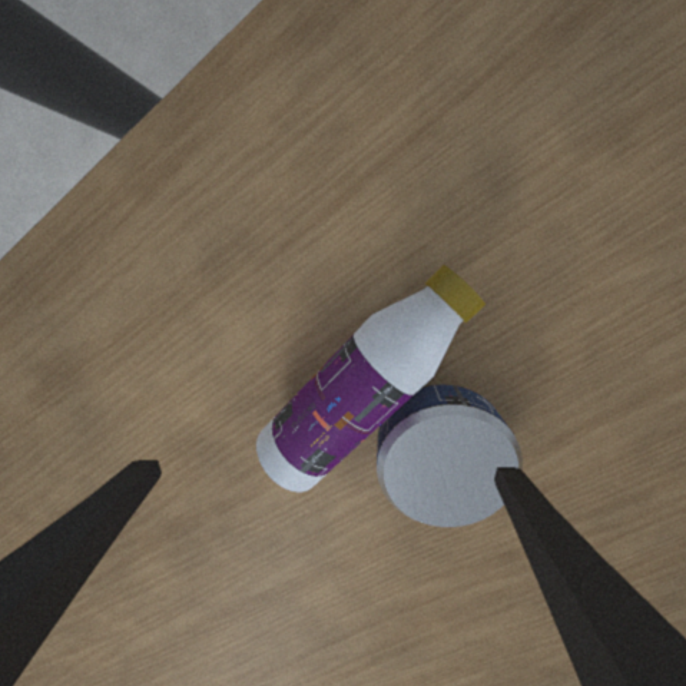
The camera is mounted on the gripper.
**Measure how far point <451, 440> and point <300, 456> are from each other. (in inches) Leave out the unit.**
3

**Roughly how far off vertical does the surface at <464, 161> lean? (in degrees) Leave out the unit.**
90

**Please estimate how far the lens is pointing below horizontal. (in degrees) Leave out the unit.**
72

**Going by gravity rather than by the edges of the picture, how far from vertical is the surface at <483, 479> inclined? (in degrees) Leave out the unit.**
90

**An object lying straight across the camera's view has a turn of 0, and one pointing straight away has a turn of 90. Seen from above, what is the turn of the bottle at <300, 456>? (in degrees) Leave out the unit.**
49

